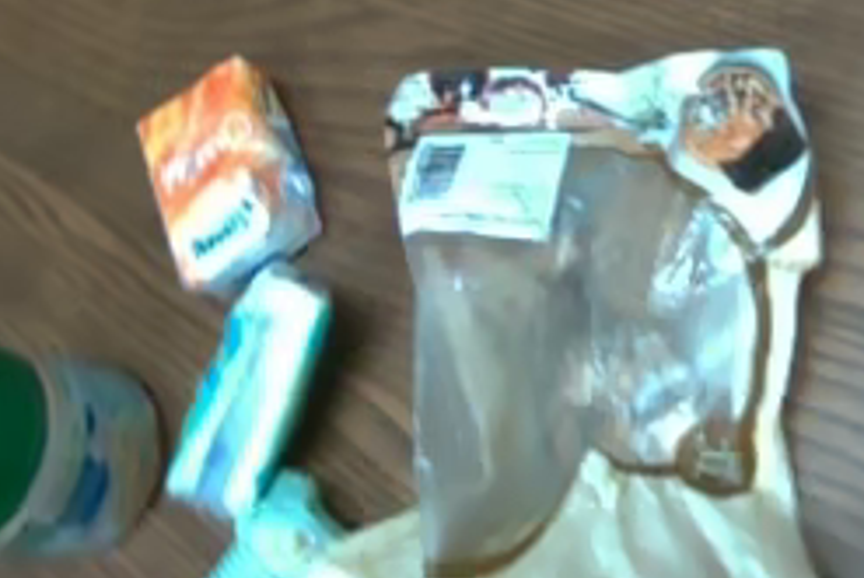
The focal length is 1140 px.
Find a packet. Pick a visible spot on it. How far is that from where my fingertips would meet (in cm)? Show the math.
Where the fingertips would meet: pixel (462, 542), depth ≈ 9.5 cm
Packet: pixel (232, 180), depth ≈ 40.4 cm
Forward = object depth − fingertip depth = 40.4 − 9.5 = 30.9 cm
Right of the fingertips ≈ -8.2 cm
Down from the fingertips ≈ -1.5 cm
Distance = √(forward² + right² + down²) = √(30.9² + (-8.2)² + (-1.5)²) = 32.0 cm
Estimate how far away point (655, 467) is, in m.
0.310
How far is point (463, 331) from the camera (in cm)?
32.6
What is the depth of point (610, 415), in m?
0.313
